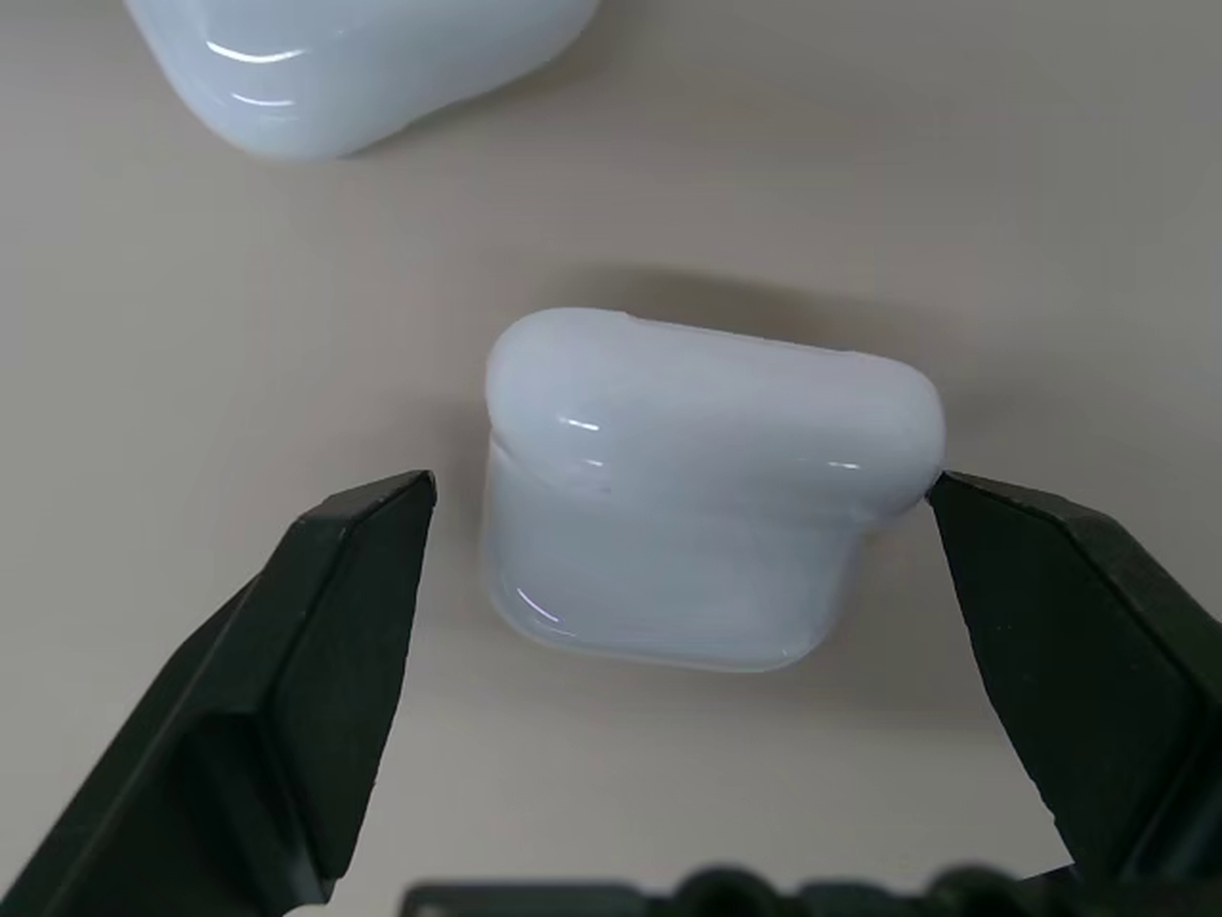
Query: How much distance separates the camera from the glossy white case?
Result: 9cm
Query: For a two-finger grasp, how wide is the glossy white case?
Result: 5cm
